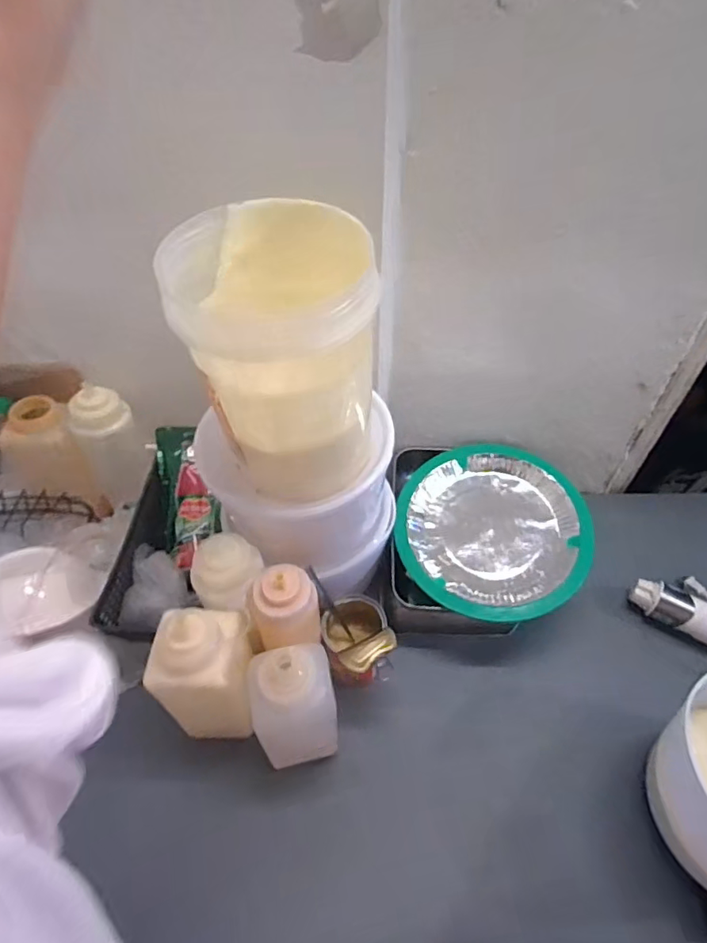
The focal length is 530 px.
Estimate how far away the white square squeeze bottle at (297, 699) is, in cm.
55.0
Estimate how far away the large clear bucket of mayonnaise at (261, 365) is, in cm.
47.8
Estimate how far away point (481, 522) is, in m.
0.683
